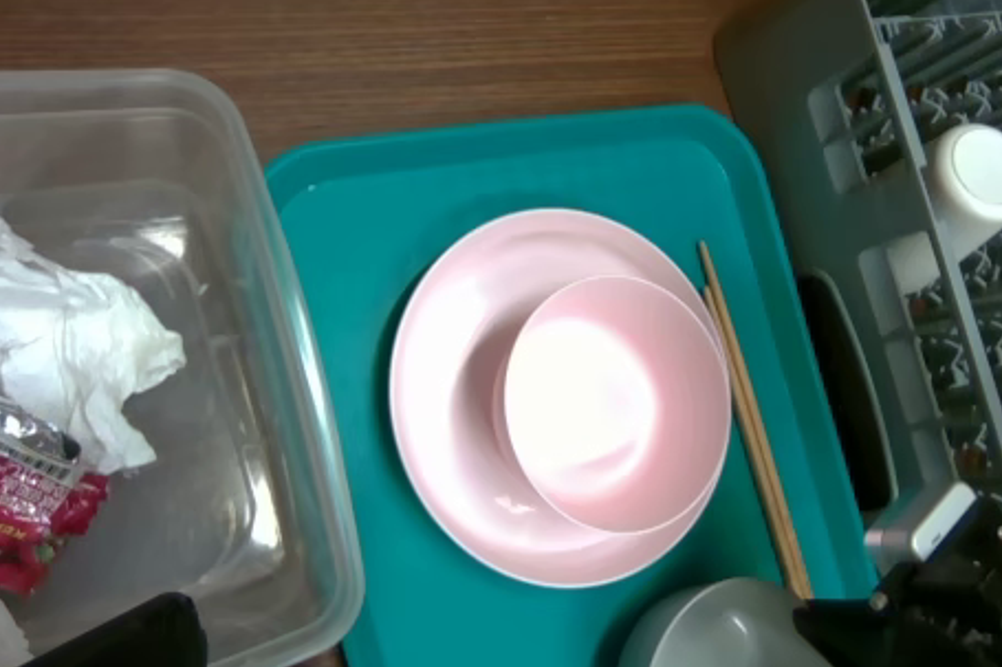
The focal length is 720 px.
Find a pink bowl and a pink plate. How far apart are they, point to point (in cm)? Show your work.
Pink bowl: pixel (617, 392), depth ≈ 37.8 cm
Pink plate: pixel (538, 249), depth ≈ 36.3 cm
Difference in the image plane ≈ 8.4 cm
Depth difference = 37.8 − 36.3 = 1.5 cm
Straight-line distance = √(difference in the image plane² + depth difference²) = √(8.4² + 1.5²) = 8.5 cm
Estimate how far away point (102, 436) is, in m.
0.253
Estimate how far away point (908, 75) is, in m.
0.449
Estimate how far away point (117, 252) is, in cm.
29.5
